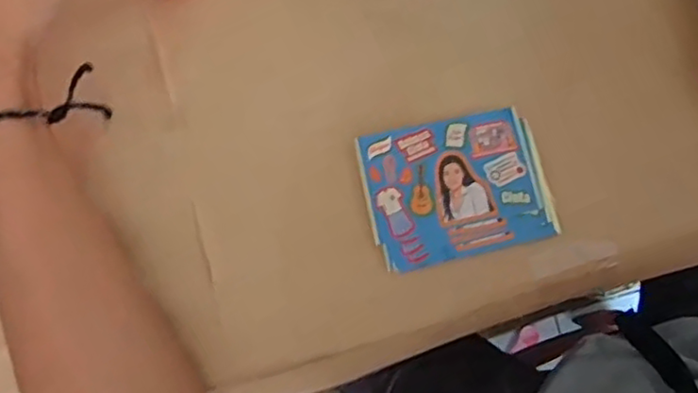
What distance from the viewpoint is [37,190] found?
0.994ft

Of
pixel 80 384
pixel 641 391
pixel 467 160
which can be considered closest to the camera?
pixel 80 384

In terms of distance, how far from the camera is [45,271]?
301 mm

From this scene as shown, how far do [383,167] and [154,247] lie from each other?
5.08 inches

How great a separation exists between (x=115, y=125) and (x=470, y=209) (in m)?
0.203

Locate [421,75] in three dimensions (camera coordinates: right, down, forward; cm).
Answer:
(4.5, -7.4, 38.1)

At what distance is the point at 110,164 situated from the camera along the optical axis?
1.193 feet

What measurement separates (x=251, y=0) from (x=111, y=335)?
0.646 feet

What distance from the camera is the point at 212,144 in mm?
366

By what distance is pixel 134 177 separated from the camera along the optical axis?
36.2cm

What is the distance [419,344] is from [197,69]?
0.199 meters

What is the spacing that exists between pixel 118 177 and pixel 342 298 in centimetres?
13.9

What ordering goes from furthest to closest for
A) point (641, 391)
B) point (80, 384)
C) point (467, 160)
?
point (641, 391) → point (467, 160) → point (80, 384)

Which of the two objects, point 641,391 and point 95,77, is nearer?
point 95,77

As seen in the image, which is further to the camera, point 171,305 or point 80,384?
point 171,305

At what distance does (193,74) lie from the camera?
0.372m

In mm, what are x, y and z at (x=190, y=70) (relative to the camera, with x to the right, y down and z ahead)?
(-89, -72, 372)

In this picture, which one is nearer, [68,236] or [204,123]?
[68,236]

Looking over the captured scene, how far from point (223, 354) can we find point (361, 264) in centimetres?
8.6

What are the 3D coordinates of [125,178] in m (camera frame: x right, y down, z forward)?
(-0.120, -0.011, 0.361)

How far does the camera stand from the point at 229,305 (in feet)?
1.142

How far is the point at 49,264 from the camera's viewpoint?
30.1cm

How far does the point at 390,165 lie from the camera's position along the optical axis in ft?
1.130
